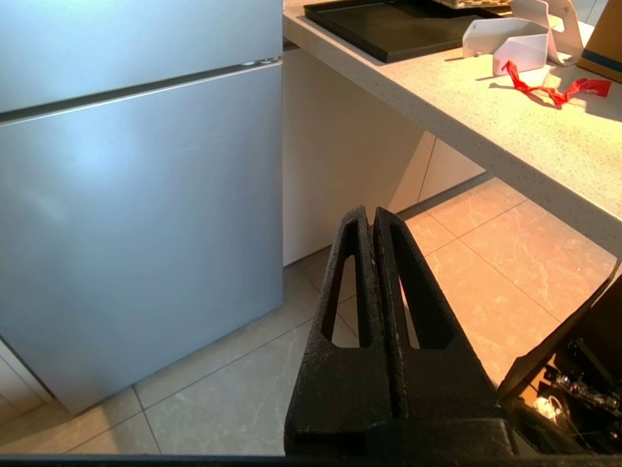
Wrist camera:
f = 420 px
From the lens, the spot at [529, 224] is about 165 centimeters away.
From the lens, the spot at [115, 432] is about 106 centimeters away.
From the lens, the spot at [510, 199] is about 176 centimeters away.
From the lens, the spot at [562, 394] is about 112 centimeters away.
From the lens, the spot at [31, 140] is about 62 centimeters away.
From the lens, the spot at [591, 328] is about 115 centimeters away.
